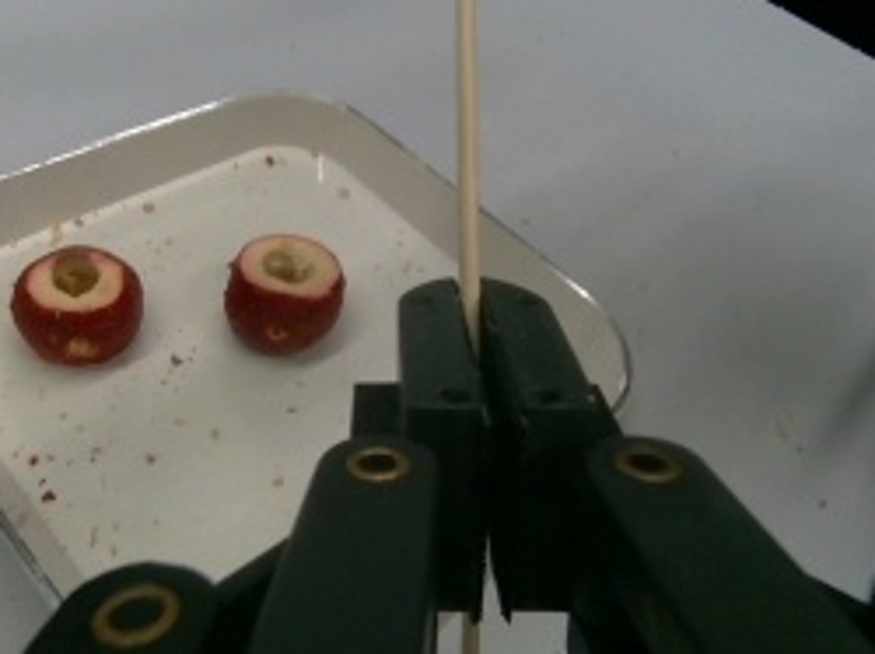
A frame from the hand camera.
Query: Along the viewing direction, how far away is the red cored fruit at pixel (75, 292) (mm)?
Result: The distance from the camera to the red cored fruit at pixel (75, 292) is 180 millimetres.
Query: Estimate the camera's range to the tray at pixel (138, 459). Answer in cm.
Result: From where the picture was taken, the tray at pixel (138, 459) is about 16.9 centimetres away.
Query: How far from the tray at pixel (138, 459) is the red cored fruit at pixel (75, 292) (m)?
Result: The distance of the red cored fruit at pixel (75, 292) from the tray at pixel (138, 459) is about 0.043 metres.
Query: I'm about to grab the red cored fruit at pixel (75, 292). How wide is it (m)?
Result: The width across the red cored fruit at pixel (75, 292) works out to 0.028 metres.
